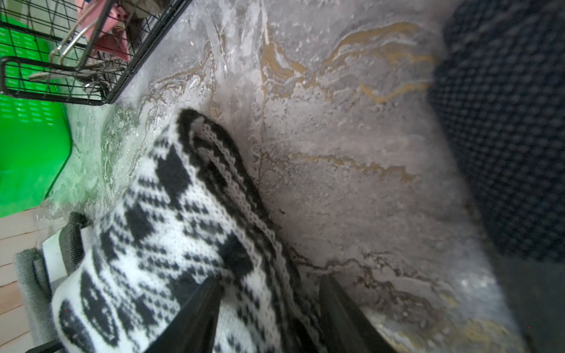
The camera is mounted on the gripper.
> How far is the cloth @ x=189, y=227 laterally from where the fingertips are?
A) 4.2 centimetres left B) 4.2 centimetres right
A)
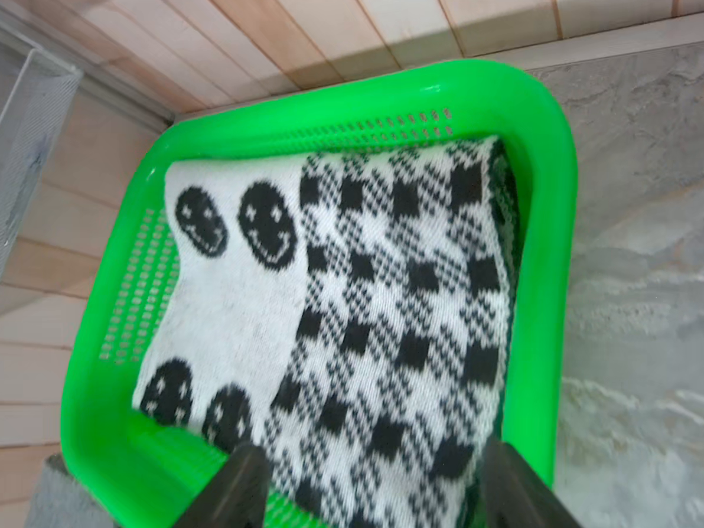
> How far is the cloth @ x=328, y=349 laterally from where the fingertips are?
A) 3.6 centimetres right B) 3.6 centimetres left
B)
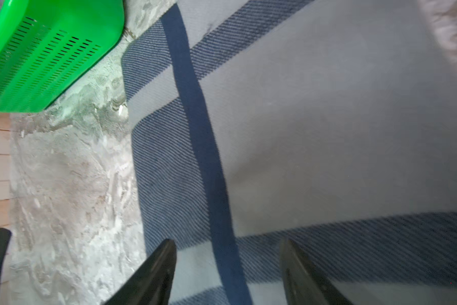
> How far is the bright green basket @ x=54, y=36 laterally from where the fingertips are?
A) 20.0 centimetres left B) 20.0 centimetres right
A)
